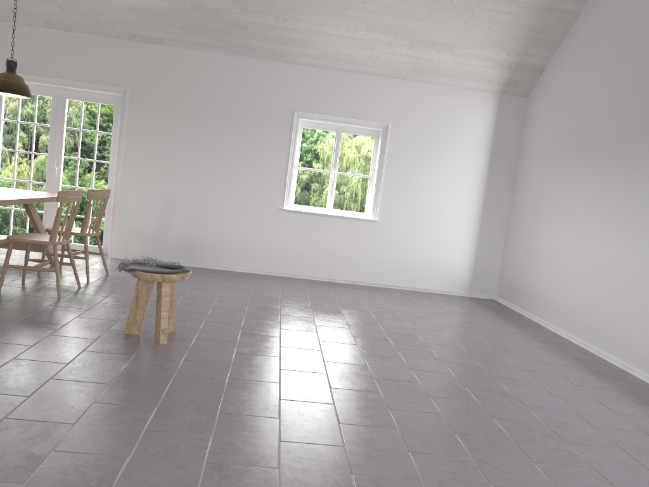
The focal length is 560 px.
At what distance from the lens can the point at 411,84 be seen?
278 inches

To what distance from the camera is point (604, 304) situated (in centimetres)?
502

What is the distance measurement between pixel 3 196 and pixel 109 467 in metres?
3.81

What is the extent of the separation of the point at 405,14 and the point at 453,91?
1312 mm

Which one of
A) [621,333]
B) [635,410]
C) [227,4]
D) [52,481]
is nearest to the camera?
[52,481]

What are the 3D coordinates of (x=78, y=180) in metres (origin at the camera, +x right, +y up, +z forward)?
(-3.09, 0.79, 7.08)

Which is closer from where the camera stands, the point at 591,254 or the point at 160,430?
the point at 160,430

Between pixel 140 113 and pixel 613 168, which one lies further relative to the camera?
pixel 140 113

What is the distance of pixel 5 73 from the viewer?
18.0 ft

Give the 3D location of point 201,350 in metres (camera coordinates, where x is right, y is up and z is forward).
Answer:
(-0.82, -0.72, 3.77)

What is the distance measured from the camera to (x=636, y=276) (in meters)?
4.64

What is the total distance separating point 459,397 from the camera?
3461mm

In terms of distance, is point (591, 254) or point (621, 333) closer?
point (621, 333)

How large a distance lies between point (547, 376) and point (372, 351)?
4.27 ft

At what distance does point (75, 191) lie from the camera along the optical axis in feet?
15.6

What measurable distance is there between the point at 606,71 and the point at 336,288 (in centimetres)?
365

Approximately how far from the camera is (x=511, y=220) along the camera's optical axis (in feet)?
23.7

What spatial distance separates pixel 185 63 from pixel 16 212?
2829mm

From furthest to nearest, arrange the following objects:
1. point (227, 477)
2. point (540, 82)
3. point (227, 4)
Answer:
point (540, 82)
point (227, 4)
point (227, 477)

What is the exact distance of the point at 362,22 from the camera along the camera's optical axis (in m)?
6.32

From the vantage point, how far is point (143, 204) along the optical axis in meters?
6.96

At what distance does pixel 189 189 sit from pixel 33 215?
5.99ft

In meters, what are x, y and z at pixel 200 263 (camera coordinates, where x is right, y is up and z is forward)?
(-1.56, -0.25, 7.09)
